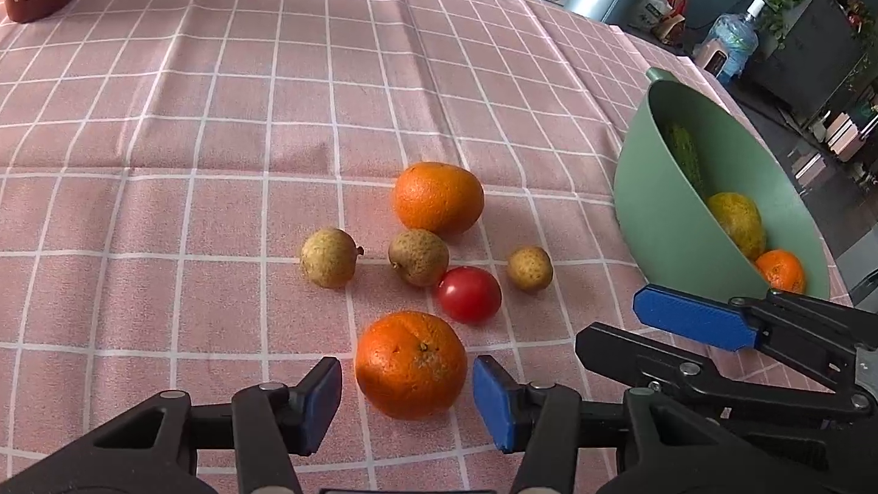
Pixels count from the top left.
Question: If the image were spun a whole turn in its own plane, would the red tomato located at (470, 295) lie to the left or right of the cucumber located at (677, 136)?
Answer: left

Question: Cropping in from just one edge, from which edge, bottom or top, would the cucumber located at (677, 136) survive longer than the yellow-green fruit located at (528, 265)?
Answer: bottom

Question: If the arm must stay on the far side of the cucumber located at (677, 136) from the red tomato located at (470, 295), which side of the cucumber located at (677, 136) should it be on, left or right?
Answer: right

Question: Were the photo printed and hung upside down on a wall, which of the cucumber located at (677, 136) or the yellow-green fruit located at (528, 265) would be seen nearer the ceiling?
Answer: the yellow-green fruit

